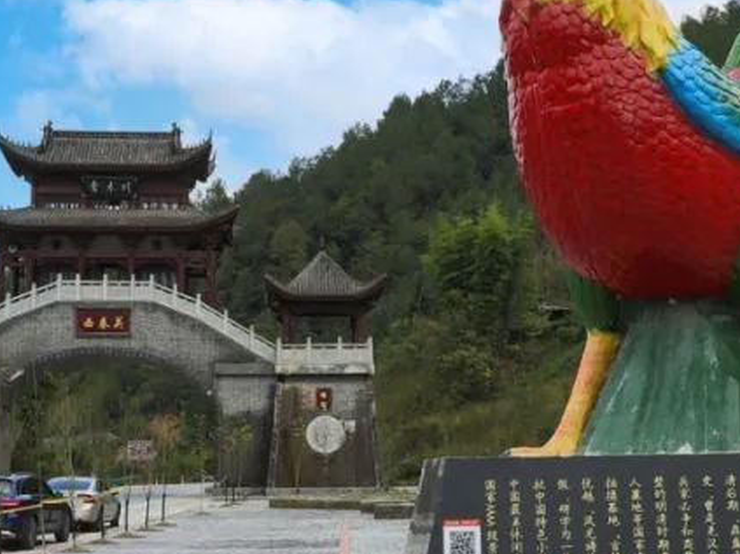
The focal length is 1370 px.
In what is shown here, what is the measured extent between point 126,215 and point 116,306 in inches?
170

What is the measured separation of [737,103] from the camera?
5.28 meters

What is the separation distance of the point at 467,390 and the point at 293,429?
1231 cm

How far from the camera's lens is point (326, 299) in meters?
35.7

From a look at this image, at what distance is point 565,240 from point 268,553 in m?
11.6

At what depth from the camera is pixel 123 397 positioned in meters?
59.8

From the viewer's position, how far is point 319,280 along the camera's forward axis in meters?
36.2

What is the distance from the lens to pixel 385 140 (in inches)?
2984

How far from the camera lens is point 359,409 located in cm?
3326

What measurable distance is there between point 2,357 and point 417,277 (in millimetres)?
30682

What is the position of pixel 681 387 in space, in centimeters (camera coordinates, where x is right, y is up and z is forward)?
(124, -44, 540)

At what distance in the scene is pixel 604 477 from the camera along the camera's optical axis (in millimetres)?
4444

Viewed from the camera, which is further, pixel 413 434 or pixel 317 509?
pixel 413 434

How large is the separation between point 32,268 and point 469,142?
36467 millimetres

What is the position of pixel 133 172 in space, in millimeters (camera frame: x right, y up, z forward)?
(-6602, 2936, 38710)

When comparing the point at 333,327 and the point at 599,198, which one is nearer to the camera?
the point at 599,198

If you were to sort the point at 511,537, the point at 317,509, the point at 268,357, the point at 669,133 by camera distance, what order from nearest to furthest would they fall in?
the point at 511,537, the point at 669,133, the point at 317,509, the point at 268,357

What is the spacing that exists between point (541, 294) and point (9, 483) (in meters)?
32.3

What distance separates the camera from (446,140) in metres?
71.5

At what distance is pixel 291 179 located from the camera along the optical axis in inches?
3042

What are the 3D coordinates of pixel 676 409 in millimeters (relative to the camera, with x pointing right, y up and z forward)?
(1210, -525, 5356)

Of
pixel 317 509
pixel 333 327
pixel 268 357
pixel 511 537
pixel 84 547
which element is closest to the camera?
pixel 511 537
